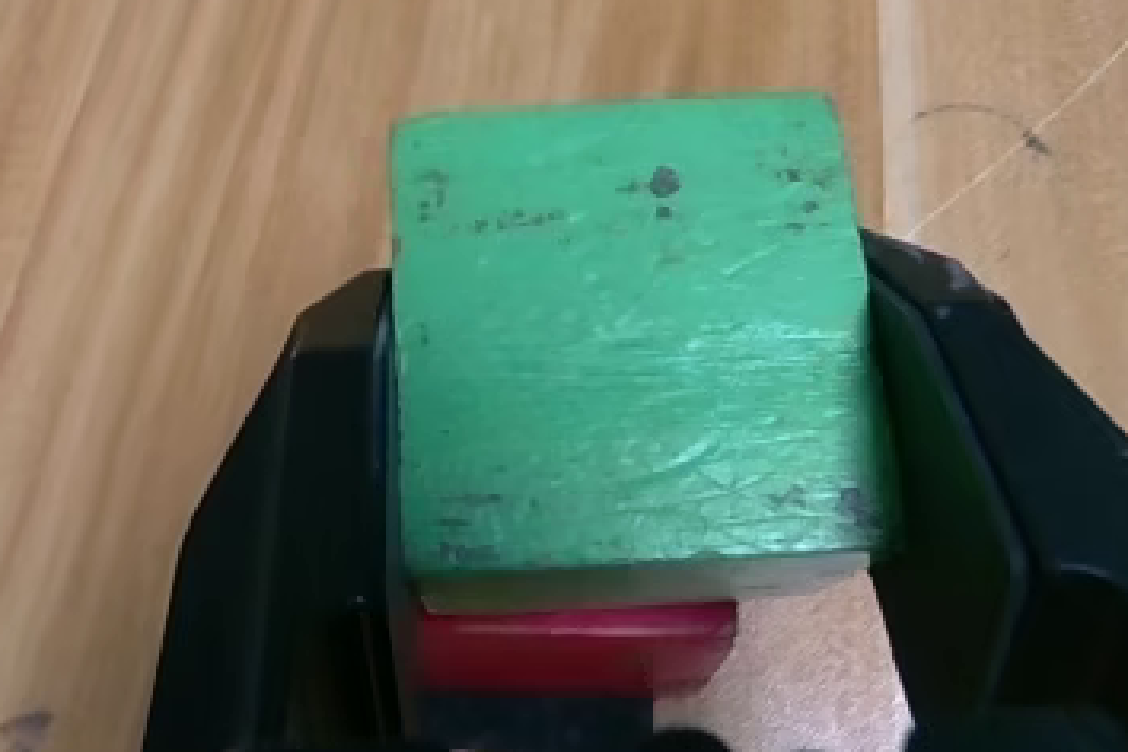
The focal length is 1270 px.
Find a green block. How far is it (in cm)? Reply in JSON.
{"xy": [629, 345], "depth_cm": 11.3}
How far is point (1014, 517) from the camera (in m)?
0.085
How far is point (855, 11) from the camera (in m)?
0.232
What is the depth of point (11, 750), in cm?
17.3
